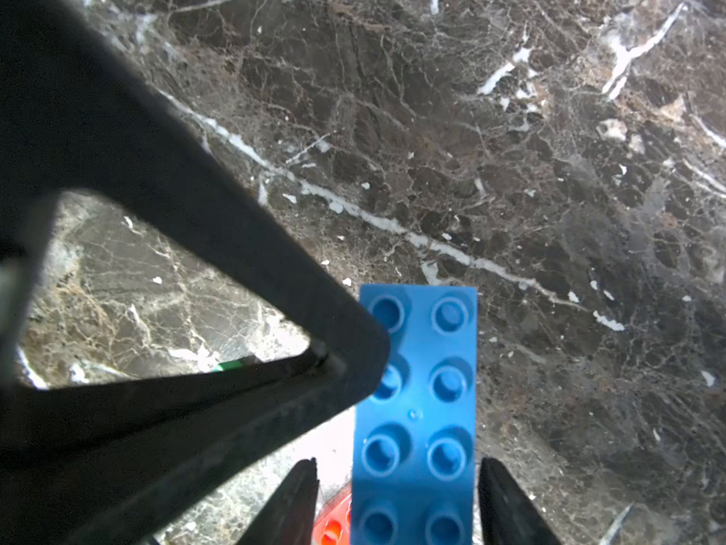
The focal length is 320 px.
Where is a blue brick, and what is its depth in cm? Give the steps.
Pixel: (414, 392)
Opposite edges: (355, 422), (475, 425)
Span in the image = sqrt((475 - 355)^2 + (425 - 422)^2) = 120 px
Physical span: about 3.1 cm
Depth = focal length * physical span / span in the image = 320 * 3.1 / 120 = 8.3 cm
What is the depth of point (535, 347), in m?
0.177
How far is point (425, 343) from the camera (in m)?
0.085
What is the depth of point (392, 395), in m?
0.083
